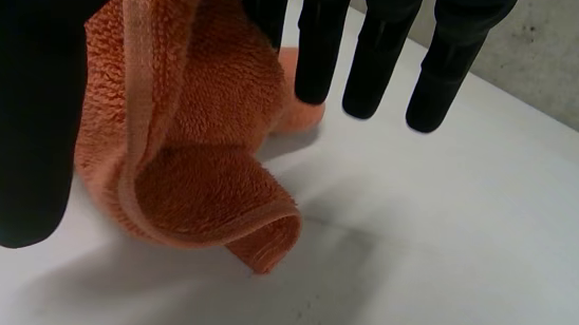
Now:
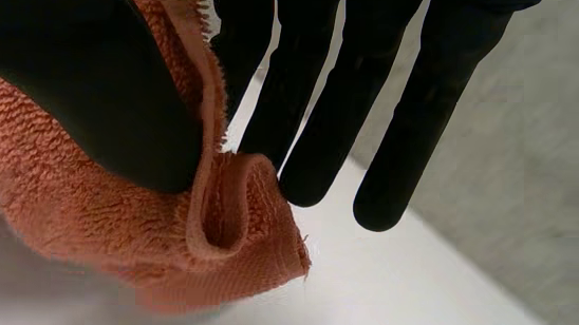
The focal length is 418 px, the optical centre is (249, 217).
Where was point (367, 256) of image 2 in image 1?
[492, 137]
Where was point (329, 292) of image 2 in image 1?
[467, 168]
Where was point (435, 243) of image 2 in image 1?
[557, 127]
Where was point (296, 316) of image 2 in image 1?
[441, 189]
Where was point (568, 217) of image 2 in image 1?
out of view
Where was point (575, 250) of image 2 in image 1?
out of view
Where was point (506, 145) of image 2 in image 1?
out of view
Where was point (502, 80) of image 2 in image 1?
out of view
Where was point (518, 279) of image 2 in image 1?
out of view
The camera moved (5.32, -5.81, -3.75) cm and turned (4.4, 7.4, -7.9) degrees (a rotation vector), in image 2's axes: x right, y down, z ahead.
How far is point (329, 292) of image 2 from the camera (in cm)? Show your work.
Match in image 1: (467, 168)
Lens distortion: small
Without the rotation = (467, 168) rotated by (-4.4, -7.4, 7.9) degrees = (404, 227)
Disparity in x = 404 - 329 = 75 px
Pixels from centre = 404 - 249 = 155 px
Depth = (focal length · move right - pixels from centre · move ahead) / disparity = (418 · 5.32 - 155 · (-3.75)) / 75 = (2223.76 - (-581.25)) / 75 = 2805.01 / 75 = 37.4 cm
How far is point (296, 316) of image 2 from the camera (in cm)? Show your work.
Match in image 1: (441, 189)
Lens distortion: small
Without the rotation = (441, 189) rotated by (-4.4, -7.4, 7.9) degrees = (379, 243)
Disparity in x = 379 - 296 = 83 px
Pixels from centre = 379 - 249 = 130 px
Depth = (focal length · move right - pixels from centre · move ahead) / disparity = (418 · 5.32 - 130 · (-3.75)) / 83 = (2223.76 - (-487.5)) / 83 = 2711.26 / 83 = 32.7 cm
